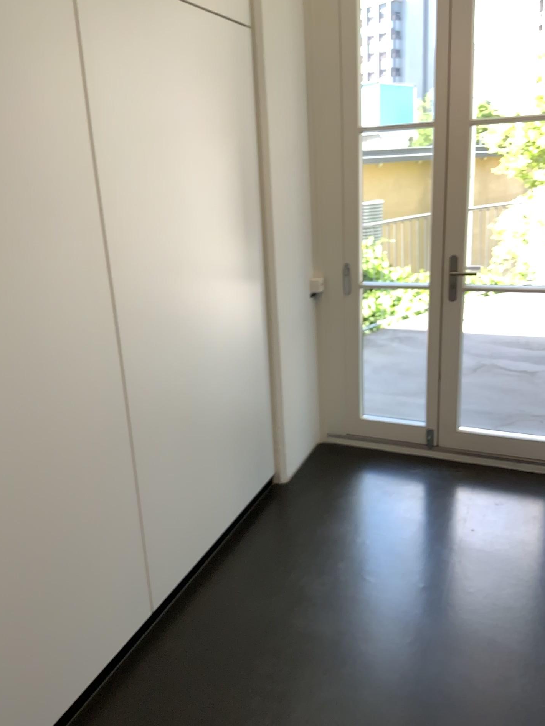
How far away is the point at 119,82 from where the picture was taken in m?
1.85

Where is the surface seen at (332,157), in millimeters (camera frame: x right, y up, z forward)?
(312, 1067, 3190)

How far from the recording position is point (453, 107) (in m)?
2.87

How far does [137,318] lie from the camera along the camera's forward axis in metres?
2.02

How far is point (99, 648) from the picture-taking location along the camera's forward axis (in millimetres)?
1982

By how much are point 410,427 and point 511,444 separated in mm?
538

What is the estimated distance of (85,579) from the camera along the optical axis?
1886 millimetres

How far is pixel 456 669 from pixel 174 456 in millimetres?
1191

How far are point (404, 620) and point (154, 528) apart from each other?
950 mm

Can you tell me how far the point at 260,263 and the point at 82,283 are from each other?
4.05ft

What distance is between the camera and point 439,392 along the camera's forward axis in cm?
330

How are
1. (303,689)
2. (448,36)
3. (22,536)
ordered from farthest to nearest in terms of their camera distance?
1. (448,36)
2. (303,689)
3. (22,536)

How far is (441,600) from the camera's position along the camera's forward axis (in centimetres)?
230

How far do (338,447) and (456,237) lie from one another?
134cm

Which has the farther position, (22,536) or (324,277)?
(324,277)

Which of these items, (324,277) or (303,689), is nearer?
(303,689)

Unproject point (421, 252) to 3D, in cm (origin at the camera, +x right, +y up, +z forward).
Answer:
(75, 56, 312)

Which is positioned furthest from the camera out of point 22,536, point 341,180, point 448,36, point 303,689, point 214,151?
point 341,180

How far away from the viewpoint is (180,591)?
240 centimetres

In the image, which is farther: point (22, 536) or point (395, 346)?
point (395, 346)

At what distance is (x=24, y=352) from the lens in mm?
1577

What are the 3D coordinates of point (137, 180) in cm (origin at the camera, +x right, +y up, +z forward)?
(-43, 59, 197)

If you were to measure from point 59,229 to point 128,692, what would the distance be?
1.44 meters
